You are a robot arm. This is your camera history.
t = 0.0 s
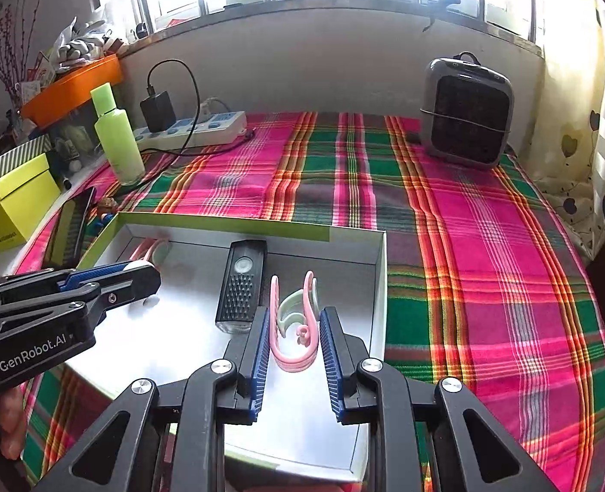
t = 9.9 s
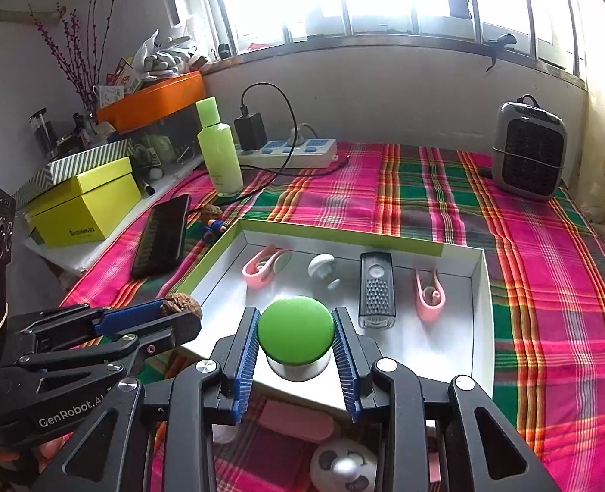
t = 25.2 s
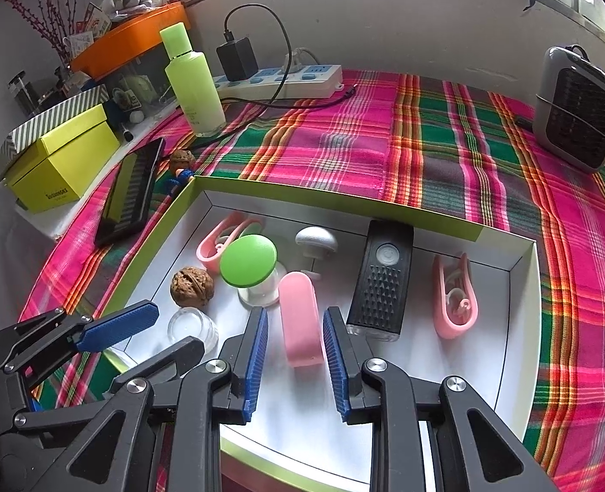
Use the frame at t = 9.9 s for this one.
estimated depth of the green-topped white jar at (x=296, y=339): 4.1 inches
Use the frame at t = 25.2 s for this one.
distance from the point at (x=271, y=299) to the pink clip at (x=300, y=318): 1.4 inches
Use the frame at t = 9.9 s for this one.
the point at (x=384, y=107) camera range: 19.1 inches
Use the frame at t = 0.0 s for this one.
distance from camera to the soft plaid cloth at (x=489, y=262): 7.3 inches
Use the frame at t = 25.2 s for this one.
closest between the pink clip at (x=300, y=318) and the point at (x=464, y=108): the pink clip at (x=300, y=318)
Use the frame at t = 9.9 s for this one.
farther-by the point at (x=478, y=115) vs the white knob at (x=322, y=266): 7.5 inches
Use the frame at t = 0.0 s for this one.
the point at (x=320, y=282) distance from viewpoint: 7.3 inches
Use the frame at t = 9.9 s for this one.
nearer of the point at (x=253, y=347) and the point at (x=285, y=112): the point at (x=253, y=347)
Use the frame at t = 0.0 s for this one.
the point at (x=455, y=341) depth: 5.8 inches
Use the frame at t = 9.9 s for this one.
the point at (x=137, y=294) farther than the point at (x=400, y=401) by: 7.8 inches
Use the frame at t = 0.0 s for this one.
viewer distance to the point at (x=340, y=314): 6.6 inches
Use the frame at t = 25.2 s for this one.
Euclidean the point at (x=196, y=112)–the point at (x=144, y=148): 3.8 inches
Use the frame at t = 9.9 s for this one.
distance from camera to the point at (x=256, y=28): 19.9 inches
